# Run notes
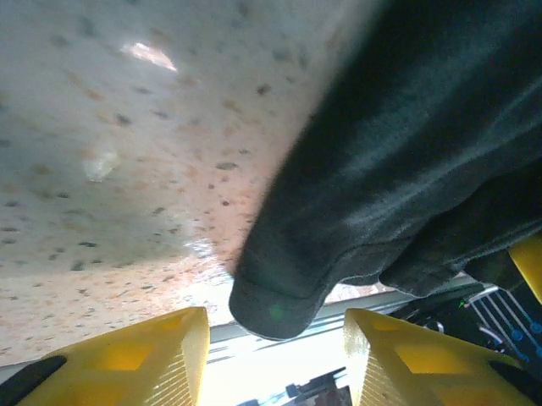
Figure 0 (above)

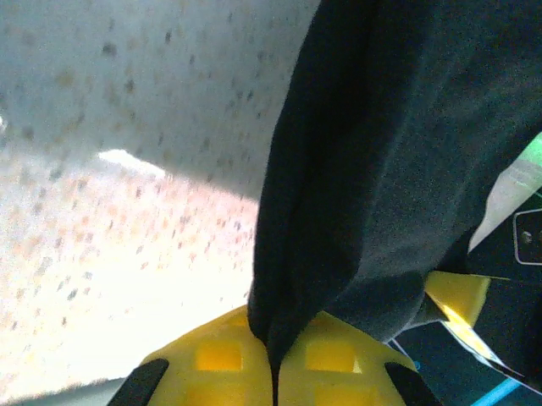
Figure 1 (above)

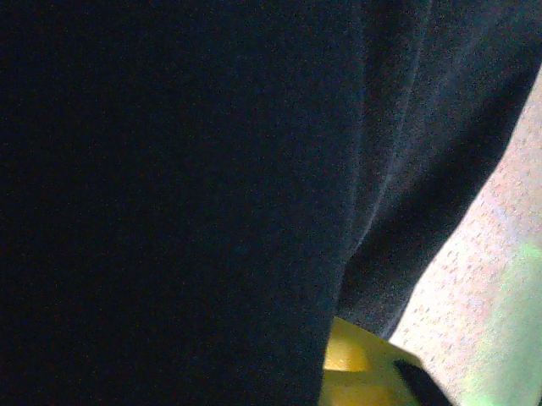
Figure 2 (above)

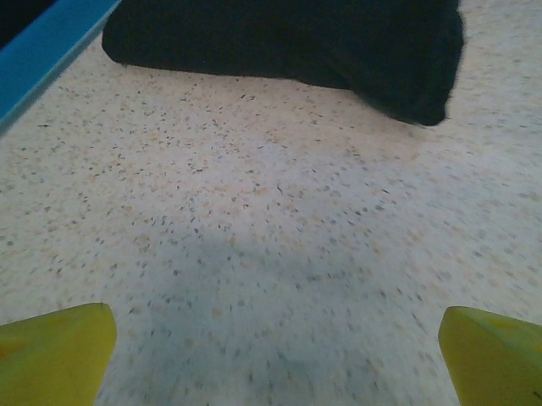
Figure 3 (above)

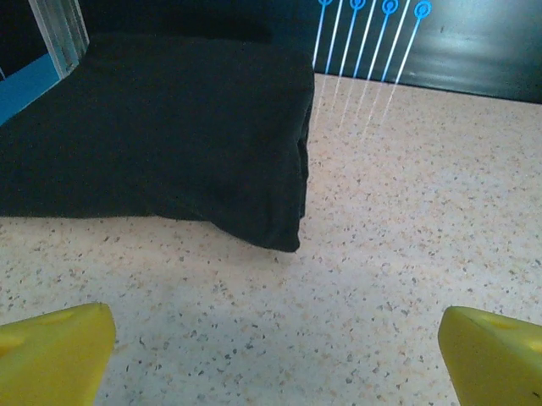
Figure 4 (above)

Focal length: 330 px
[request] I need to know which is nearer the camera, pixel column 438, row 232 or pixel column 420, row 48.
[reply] pixel column 438, row 232
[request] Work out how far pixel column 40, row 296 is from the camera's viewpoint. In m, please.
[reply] 0.182
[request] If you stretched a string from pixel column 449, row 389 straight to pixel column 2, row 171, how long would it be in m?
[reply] 0.290
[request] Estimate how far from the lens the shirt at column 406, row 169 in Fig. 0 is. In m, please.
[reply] 0.081
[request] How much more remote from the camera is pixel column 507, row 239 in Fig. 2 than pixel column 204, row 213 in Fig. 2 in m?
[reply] 0.232
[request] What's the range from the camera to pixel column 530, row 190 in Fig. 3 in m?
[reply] 0.182
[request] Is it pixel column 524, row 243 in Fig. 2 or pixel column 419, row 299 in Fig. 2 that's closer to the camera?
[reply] pixel column 419, row 299 in Fig. 2
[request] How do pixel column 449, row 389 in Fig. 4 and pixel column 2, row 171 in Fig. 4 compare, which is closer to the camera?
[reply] pixel column 449, row 389 in Fig. 4
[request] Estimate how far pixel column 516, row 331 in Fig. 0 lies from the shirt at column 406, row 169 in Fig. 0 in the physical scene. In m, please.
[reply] 0.736
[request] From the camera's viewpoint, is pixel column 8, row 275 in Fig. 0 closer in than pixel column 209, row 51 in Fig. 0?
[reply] no
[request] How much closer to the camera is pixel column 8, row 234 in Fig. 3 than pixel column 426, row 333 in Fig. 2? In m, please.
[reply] 0.047
